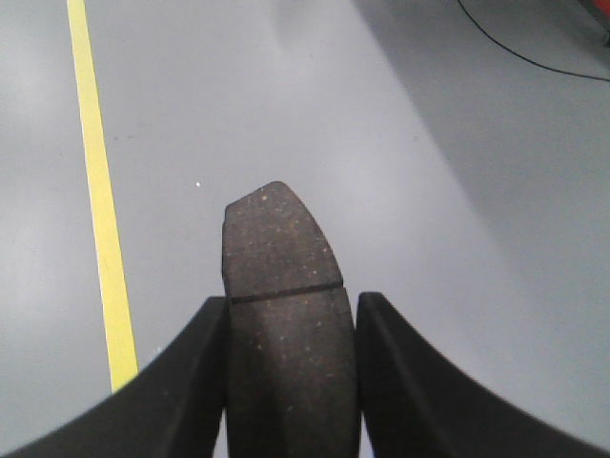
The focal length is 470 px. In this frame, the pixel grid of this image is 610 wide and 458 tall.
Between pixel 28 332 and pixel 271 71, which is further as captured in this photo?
pixel 271 71

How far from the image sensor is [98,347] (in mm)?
1034

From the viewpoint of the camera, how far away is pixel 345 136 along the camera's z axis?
1.449m

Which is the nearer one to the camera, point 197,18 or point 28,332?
point 28,332

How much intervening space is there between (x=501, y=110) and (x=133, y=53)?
123.4 centimetres

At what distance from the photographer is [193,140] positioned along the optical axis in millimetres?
1372

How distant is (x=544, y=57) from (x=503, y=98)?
1.010 feet

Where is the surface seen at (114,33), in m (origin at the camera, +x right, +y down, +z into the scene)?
(-0.602, -0.587, 1.583)

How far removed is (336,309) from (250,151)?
1.279m

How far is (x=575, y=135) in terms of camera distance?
61.41 inches

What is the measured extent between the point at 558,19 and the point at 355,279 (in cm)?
147.4

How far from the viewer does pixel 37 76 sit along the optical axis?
4.718ft

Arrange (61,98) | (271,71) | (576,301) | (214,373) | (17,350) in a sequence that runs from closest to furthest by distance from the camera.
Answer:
1. (214,373)
2. (17,350)
3. (576,301)
4. (61,98)
5. (271,71)

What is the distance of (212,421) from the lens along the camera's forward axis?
0.310 feet

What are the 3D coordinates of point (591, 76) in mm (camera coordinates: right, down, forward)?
(1073, -481, 1720)

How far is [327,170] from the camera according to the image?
4.493 ft

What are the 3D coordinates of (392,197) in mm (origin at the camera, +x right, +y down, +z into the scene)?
(277, -32, 1345)

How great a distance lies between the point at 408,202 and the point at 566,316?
486 millimetres

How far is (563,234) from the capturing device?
134.5 cm

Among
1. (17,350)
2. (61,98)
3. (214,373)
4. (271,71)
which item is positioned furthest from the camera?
(271,71)

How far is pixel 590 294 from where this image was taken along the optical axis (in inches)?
49.09

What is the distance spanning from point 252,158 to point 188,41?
0.545 m

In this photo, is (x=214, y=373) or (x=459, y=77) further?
(x=459, y=77)
